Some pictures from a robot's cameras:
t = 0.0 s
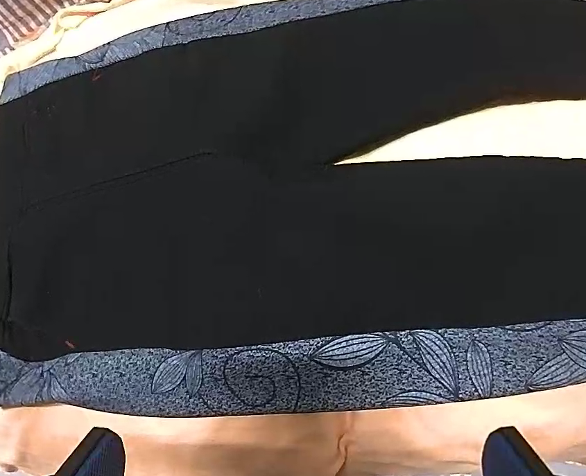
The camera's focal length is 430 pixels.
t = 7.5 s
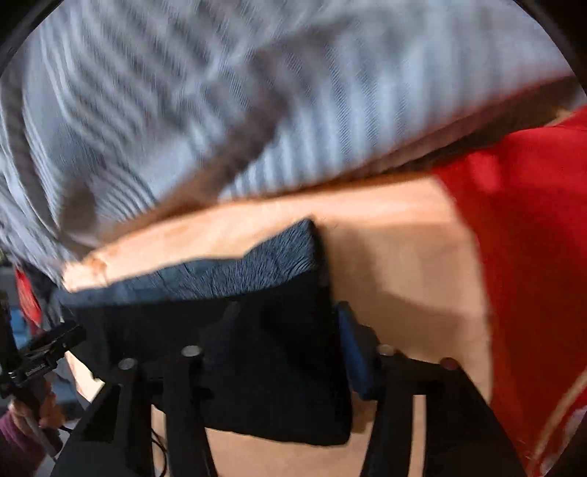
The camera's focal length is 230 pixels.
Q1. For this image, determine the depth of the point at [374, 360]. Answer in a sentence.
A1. The distance from the camera to the point at [374, 360] is 2.7 inches.

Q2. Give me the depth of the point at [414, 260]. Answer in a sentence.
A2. The point at [414, 260] lies at roughly 5.4 inches from the camera.

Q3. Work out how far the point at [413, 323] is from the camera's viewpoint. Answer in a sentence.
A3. From the viewpoint of this photo, the point at [413, 323] is 5.1 inches away.

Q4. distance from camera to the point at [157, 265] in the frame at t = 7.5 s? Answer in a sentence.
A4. The estimated depth of the point at [157, 265] in the frame at t = 7.5 s from the camera is 8.2 inches.

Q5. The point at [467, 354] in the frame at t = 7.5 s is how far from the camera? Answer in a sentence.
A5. The camera's distance to the point at [467, 354] in the frame at t = 7.5 s comes out to 4.4 inches.

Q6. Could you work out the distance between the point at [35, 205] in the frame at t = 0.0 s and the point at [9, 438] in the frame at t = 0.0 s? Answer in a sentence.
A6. The point at [35, 205] in the frame at t = 0.0 s and the point at [9, 438] in the frame at t = 0.0 s are 8.8 inches apart.

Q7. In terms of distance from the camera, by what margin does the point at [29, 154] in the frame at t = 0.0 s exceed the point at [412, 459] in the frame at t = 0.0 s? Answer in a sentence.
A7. Compared with the point at [412, 459] in the frame at t = 0.0 s, the point at [29, 154] in the frame at t = 0.0 s is farther from the lens by 2.7 inches.

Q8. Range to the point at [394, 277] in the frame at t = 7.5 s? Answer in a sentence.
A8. Seen from the camera, the point at [394, 277] in the frame at t = 7.5 s lies at a depth of 5.5 inches.

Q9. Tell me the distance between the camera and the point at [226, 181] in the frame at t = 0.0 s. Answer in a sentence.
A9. From where the picture was taken, the point at [226, 181] in the frame at t = 0.0 s is about 12.0 inches away.

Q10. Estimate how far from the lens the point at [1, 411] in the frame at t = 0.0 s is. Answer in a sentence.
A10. The point at [1, 411] in the frame at t = 0.0 s lies at roughly 12.1 inches from the camera.

